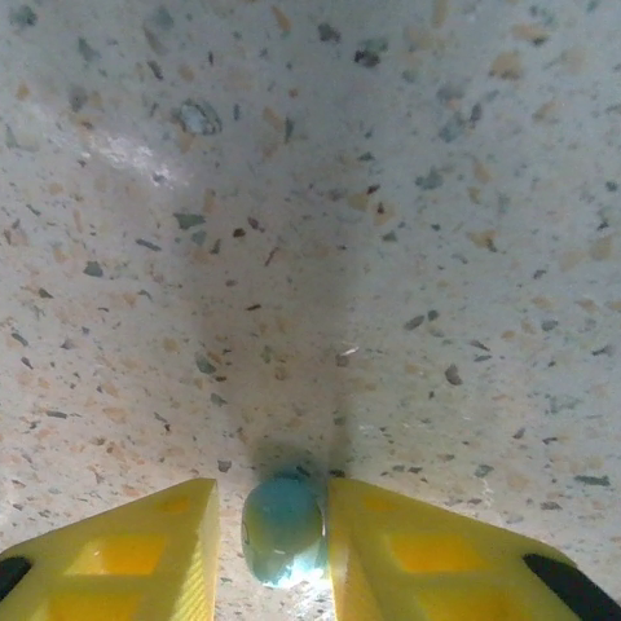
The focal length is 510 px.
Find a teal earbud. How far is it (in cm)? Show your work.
Pixel: (285, 531)
Edges: (283, 469), (286, 588)
Size in the image = sqrt((286 - 283)**2 + (588 - 469)**2) = 119 px
Actual size ~ 2.1 cm
Distance from the camera = focal length * actual size / size in the image = 510 * 2.1 / 119 = 9.0 cm
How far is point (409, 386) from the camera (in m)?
0.079
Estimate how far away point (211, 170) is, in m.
0.064
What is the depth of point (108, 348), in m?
0.084
